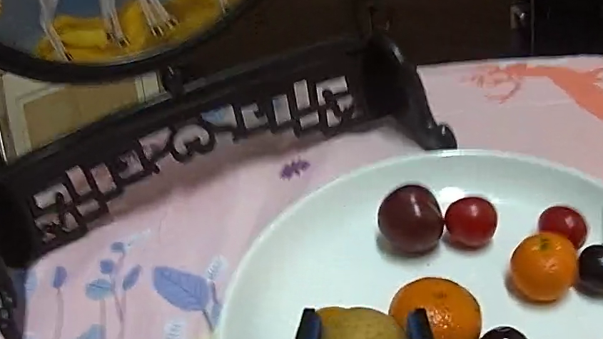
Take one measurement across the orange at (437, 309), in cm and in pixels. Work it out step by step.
True span ≈ 4.2 cm
Edge pixels: (401, 288), (479, 335)
Apparent span = √((479 − 401)² + (335 − 288)²) = 91 px
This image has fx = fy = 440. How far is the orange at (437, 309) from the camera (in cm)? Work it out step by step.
Distance = focal length × true span ÷ apparent span = 440 × 4.2 ÷ 91 = 20.3 cm
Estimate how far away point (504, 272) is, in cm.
24.6
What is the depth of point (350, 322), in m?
0.112
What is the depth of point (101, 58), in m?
0.249
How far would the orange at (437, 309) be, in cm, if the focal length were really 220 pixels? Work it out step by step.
Distance = focal length × true span ÷ apparent span = 220 × 4.2 ÷ 91 = 10.2 cm
